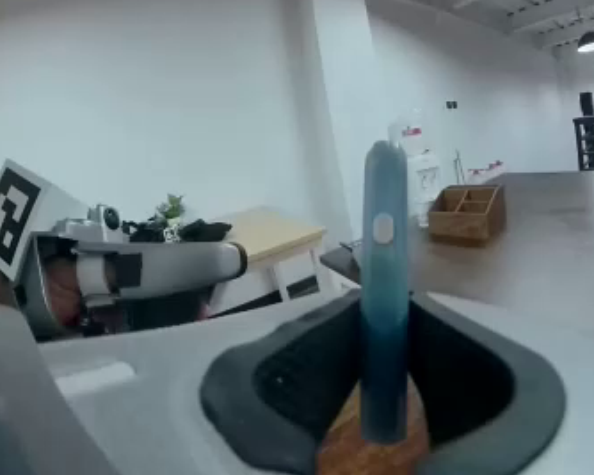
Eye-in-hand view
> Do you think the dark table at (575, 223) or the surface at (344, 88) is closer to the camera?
The dark table at (575, 223)
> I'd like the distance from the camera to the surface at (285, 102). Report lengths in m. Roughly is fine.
Approximately 2.0m
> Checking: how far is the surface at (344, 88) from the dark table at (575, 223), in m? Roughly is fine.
Approximately 1.9m
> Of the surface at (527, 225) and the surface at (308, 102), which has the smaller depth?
The surface at (527, 225)
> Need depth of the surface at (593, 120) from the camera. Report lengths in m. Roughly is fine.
Approximately 1.5m
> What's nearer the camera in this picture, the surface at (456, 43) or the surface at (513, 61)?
The surface at (456, 43)
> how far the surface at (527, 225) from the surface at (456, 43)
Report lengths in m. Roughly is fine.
Approximately 3.4m
